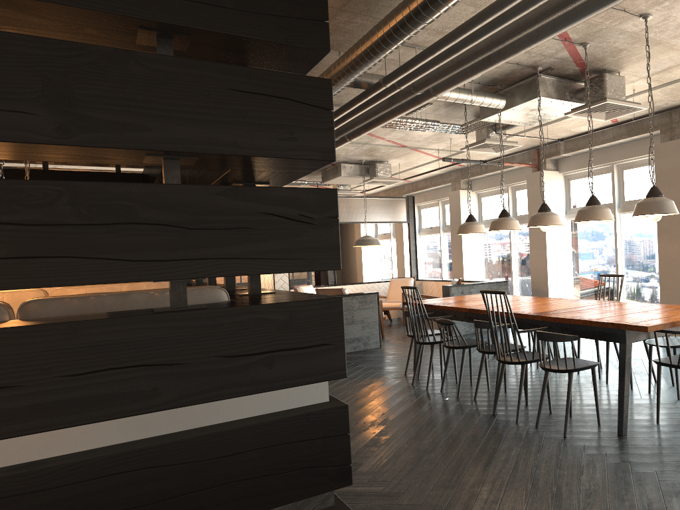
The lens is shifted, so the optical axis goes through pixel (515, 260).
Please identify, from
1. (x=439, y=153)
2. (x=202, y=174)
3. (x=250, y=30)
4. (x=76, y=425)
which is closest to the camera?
(x=76, y=425)

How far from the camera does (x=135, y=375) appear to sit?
160cm

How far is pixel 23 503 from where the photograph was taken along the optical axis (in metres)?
1.45

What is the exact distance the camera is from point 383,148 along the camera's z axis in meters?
8.96

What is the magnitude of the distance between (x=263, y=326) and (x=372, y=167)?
8.77 meters

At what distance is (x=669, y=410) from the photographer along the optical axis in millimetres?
4407

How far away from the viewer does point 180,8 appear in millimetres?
1683

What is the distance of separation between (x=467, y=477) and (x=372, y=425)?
1410 mm

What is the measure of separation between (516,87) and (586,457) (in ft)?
12.7

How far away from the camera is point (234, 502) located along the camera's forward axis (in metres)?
1.75

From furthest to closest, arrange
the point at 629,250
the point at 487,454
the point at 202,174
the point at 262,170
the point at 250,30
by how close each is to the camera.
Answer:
the point at 629,250
the point at 487,454
the point at 202,174
the point at 262,170
the point at 250,30

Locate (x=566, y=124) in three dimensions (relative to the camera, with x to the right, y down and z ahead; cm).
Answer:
(73, -194, 788)

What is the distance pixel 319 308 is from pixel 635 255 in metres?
7.06

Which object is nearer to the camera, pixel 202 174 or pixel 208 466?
pixel 208 466

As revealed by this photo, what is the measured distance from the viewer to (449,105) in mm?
6559

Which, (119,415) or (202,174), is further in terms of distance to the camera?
(202,174)

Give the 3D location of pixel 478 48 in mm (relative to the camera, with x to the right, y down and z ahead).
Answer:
(-258, -1462, 3815)

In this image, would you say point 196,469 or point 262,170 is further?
point 262,170

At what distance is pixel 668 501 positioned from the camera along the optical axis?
2.85m

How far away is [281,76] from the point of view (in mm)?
1855

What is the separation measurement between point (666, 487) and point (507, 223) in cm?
331

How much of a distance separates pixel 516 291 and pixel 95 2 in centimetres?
958

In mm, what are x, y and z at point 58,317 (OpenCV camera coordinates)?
(-1393, 173, 1687)
